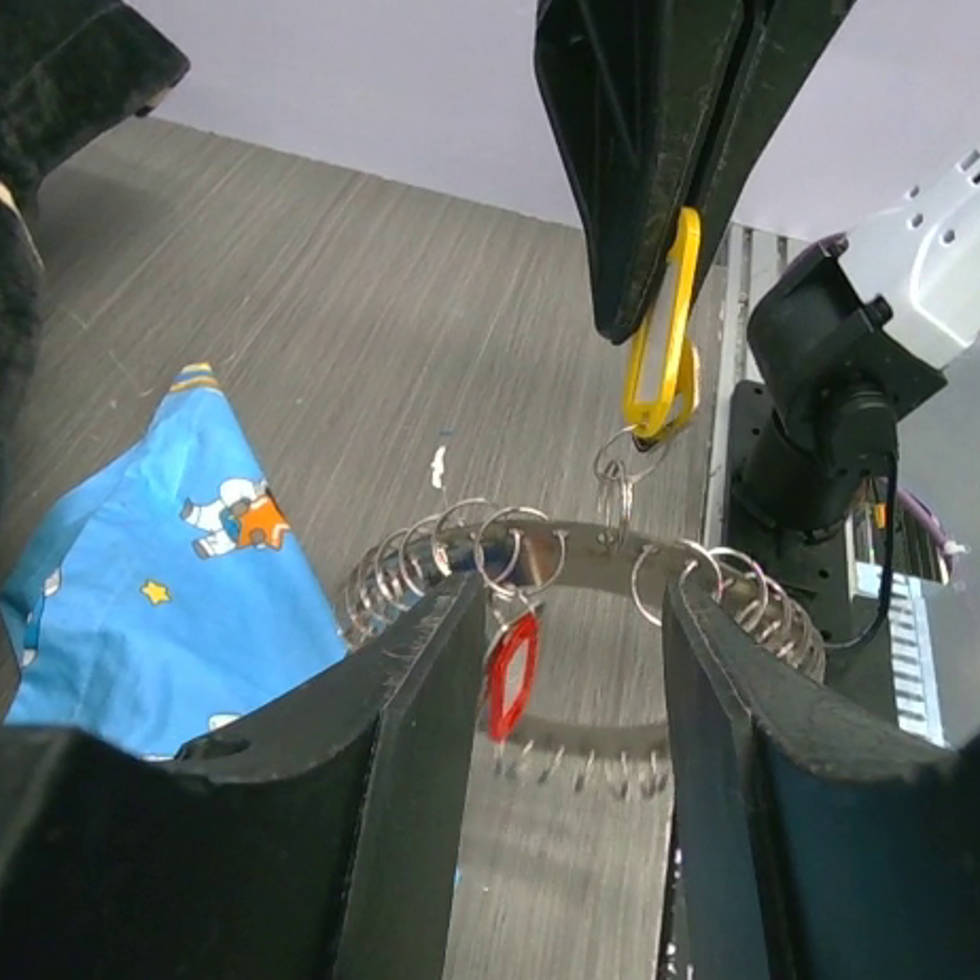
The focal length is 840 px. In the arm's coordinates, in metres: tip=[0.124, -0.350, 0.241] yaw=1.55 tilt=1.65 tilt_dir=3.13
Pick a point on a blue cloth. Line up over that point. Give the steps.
Blue cloth: at (164, 605)
Going straight down, the gripper lands at: (479, 952)
Offset right in the picture: about -0.144 m
Offset up in the picture: about 0.115 m
Picture right, in the arm's axes = (cos(yaw), sin(yaw)) = (cos(1.55), sin(1.55)) = (0.021, 1.000)
Picture up, in the arm's axes = (-sin(yaw), cos(yaw)) = (-1.000, 0.021)
Move = offset right * picture right + offset up * picture up = -0.144 * (0.021, 1.000) + 0.115 * (-1.000, 0.021) = (-0.118, -0.142) m
Goal = tip + move = (0.124, -0.350) + (-0.118, -0.142) = (0.006, -0.492) m
Length of the move = sqrt((-0.118)^2 + (-0.142)^2) = 0.185 m
Lined up already (within 0.02 m)? 0.185 >= 0.02, so no
